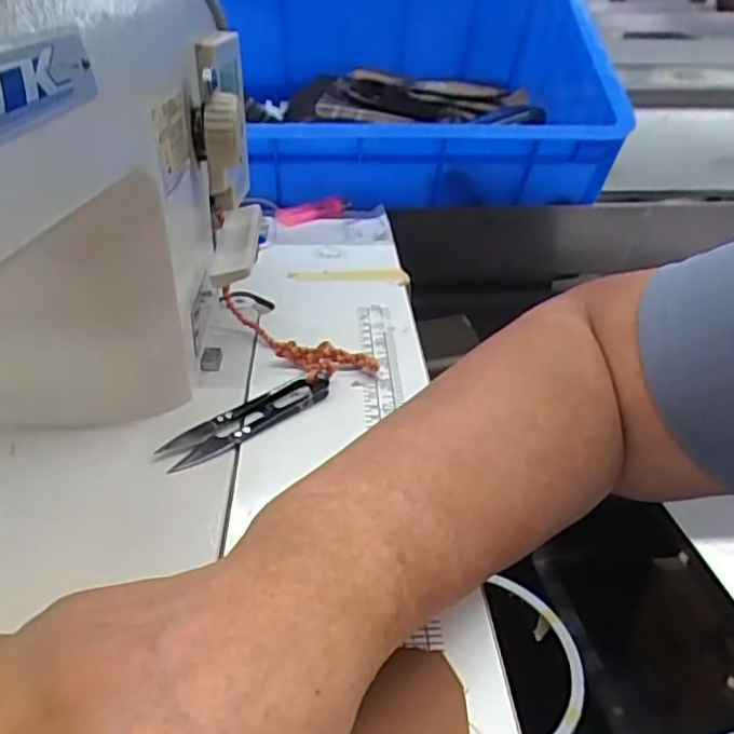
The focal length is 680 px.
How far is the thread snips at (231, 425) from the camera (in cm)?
36.4
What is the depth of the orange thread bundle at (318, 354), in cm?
43.7
